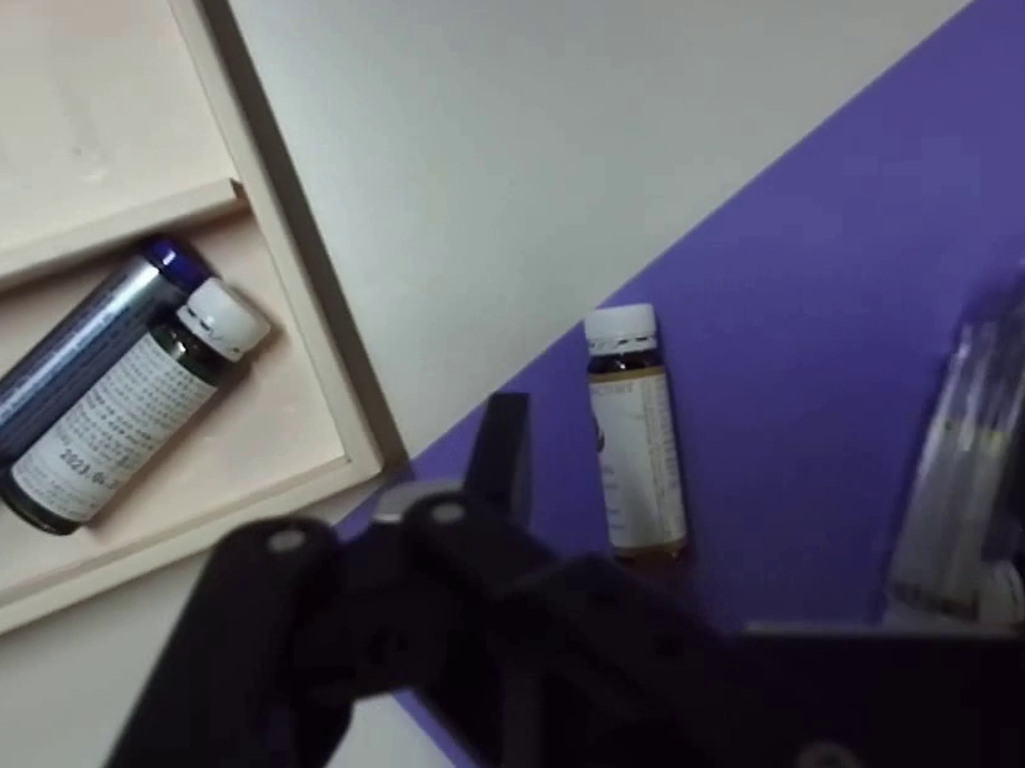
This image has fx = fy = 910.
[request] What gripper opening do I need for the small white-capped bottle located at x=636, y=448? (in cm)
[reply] Approximately 2.3 centimetres
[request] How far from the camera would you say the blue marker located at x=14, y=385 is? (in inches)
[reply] Approximately 9.4 inches
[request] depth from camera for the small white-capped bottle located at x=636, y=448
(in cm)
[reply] Approximately 27.1 centimetres
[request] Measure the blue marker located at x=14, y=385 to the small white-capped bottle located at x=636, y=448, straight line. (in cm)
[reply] Approximately 17.0 centimetres
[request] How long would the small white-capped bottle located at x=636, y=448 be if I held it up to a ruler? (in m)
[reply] Approximately 0.075 metres
